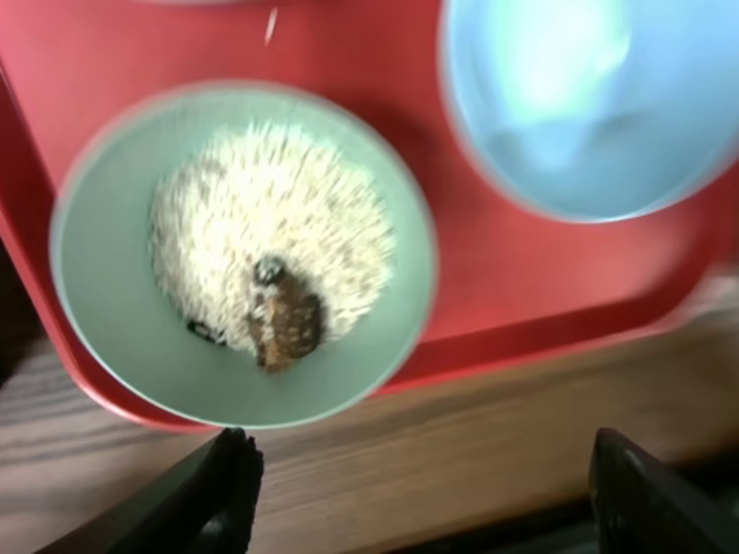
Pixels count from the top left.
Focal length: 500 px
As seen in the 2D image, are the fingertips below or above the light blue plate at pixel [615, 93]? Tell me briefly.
The fingertips appear below the light blue plate at pixel [615, 93] in the 2D image.

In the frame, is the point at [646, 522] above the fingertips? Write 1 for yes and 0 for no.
0.

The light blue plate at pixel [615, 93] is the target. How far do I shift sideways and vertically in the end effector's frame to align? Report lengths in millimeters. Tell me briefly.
The gripper should go 78mm right and 50mm up.

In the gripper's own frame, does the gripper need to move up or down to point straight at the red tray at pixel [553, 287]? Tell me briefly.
Shift down.

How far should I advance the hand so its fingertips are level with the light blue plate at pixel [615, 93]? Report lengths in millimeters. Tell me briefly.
Around 148mm forward.

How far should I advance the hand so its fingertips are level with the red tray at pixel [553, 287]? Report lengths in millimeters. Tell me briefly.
Around 143mm forward.

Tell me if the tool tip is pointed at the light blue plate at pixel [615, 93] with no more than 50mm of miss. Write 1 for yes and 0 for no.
0

